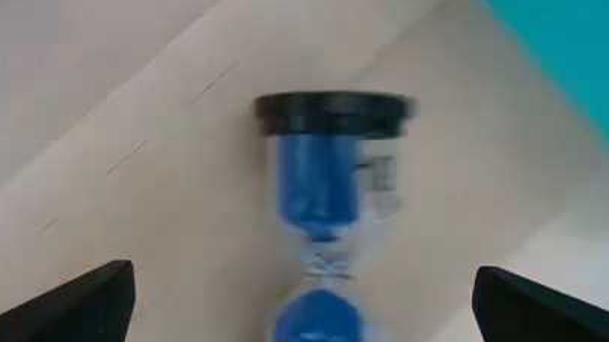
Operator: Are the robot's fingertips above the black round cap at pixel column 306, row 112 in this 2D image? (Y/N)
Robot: N
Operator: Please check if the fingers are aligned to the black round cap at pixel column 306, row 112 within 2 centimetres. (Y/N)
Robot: N
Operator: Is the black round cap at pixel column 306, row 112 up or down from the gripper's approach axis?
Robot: up
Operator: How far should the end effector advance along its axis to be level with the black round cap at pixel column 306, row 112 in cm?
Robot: 3.9
